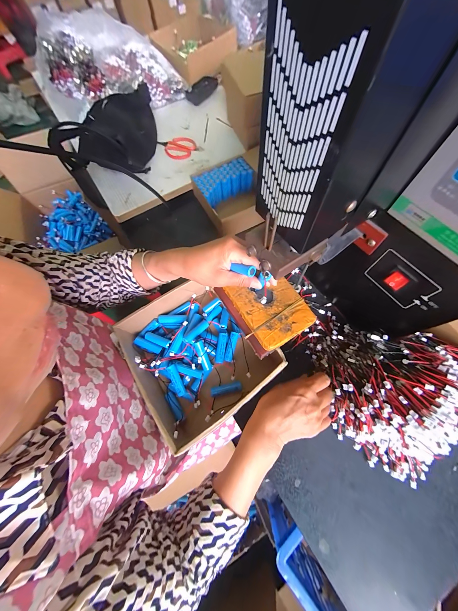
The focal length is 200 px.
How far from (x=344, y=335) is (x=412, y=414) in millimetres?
126

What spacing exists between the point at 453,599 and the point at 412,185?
2.427ft

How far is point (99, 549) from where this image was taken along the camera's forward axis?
153 millimetres

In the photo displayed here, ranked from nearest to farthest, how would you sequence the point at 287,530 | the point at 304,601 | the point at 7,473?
the point at 7,473 < the point at 304,601 < the point at 287,530

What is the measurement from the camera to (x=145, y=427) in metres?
0.262

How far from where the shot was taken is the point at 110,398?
21.7 cm

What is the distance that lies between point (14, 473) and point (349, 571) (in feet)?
1.247

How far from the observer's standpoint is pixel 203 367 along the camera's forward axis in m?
0.323

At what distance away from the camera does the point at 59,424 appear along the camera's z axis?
156 mm

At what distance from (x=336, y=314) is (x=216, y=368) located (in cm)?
23.3

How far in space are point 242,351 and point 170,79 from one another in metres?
0.747

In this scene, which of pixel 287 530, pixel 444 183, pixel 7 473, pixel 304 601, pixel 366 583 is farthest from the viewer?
pixel 287 530

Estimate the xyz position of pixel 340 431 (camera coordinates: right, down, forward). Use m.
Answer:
(0.161, 0.181, 0.294)

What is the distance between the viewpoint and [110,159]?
438 millimetres

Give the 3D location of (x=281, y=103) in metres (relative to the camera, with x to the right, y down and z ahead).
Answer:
(0.029, -0.112, 0.113)

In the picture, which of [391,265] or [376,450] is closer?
[391,265]

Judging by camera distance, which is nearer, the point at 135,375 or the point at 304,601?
the point at 135,375

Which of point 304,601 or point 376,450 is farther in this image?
point 304,601

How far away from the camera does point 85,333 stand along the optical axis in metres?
0.248

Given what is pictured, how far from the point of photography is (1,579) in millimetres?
106

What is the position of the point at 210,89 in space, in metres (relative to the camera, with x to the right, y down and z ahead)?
(-0.053, -0.622, 0.589)

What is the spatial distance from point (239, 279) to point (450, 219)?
0.197 meters

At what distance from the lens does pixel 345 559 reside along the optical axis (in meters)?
0.254
